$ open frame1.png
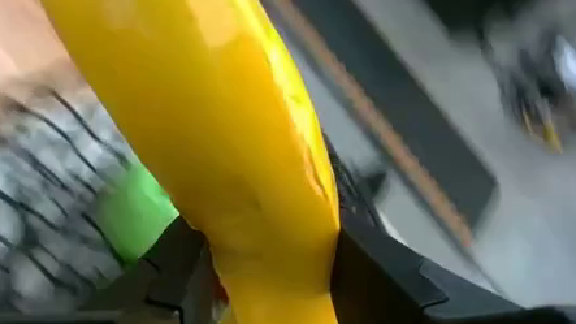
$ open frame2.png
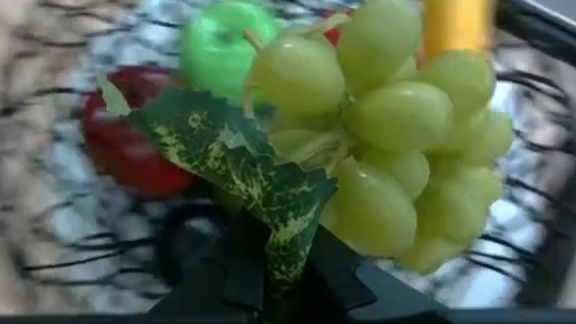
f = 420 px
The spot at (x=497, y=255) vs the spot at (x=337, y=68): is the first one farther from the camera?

yes

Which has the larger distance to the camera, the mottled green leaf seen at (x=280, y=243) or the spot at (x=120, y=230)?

the spot at (x=120, y=230)

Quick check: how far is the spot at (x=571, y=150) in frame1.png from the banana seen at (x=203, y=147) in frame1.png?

about 125.7 inches

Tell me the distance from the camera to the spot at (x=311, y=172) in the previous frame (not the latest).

about 3.2 inches

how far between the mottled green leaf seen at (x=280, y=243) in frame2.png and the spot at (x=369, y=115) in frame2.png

about 1.9 inches

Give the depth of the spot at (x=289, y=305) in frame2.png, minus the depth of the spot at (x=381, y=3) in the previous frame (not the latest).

-86.5 inches

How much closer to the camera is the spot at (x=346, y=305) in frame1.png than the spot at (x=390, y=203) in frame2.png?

1.0 inches

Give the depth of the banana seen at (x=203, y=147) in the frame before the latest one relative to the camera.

about 2.9 inches

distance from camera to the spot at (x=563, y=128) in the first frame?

about 109.9 inches

